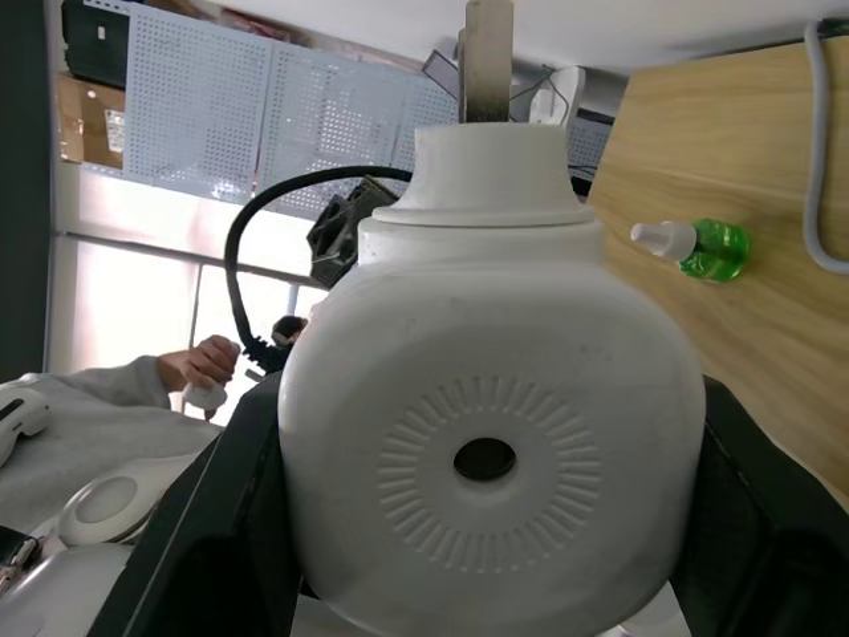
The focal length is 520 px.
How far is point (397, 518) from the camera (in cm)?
6.9
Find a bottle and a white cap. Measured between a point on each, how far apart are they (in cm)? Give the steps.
Bottle: pixel (709, 248), depth ≈ 38.9 cm
White cap: pixel (670, 239), depth ≈ 39.0 cm
Offset in the image plane ≈ 3.0 cm
Depth offset = 39.0 - 38.9 = 0.1 cm
Straight-line distance = √(offset in the image plane² + depth offset²) = √(3.0² + 0.1²) = 3.0 cm
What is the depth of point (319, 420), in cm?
6.4
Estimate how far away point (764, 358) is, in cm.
35.4
